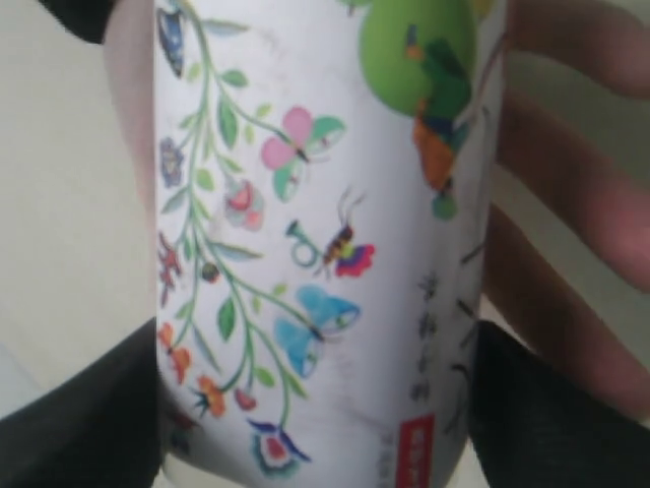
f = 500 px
Looking at this photo, is the surface at (361,190) farther from the camera than the surface at (103,110)?
=> No
Check the photo: how much farther is the surface at (115,306) than the surface at (86,54), in meters? Round it.
=> It's 0.07 m farther away.
Tell me the distance between the camera and the surface at (334,199). [meters] Round it.
=> I'd say 0.08 m.
